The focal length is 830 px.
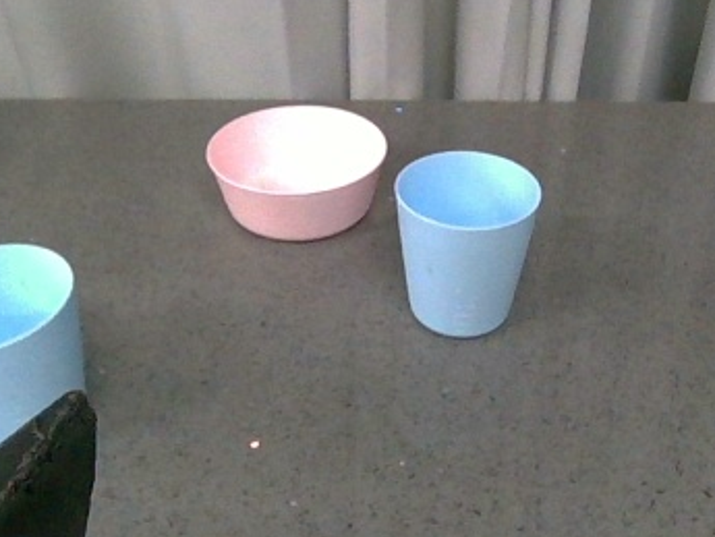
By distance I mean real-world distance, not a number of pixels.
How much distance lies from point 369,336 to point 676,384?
6.49 inches

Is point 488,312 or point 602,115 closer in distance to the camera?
point 488,312

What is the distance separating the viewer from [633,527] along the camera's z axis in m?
0.36

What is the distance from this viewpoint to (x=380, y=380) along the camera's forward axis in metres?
0.44

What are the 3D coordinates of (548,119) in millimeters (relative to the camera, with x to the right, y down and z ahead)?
(161, -126, 691)

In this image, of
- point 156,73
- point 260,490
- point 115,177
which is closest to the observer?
point 260,490

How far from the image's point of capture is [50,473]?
3.41 inches

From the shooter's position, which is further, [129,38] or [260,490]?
[129,38]

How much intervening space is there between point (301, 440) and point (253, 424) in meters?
0.03

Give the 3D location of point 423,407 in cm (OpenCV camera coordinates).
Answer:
(3.3, 7.0, 42.1)

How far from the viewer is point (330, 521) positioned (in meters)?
0.37

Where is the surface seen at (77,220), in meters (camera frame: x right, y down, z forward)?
(-0.192, -0.033, 0.566)

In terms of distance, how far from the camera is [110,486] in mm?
384

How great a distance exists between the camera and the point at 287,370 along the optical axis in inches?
17.54

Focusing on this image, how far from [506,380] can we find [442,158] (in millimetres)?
128

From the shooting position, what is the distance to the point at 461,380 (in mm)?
437

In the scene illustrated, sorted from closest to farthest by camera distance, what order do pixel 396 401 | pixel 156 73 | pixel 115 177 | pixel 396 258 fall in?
pixel 396 401, pixel 396 258, pixel 115 177, pixel 156 73

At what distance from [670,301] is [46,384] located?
345 mm

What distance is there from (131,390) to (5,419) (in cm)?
7.5

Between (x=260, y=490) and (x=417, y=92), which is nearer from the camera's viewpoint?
(x=260, y=490)

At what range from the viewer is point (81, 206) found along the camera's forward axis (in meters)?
0.58

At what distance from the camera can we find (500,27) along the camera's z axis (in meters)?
0.65

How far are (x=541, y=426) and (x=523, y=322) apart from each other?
8.0cm
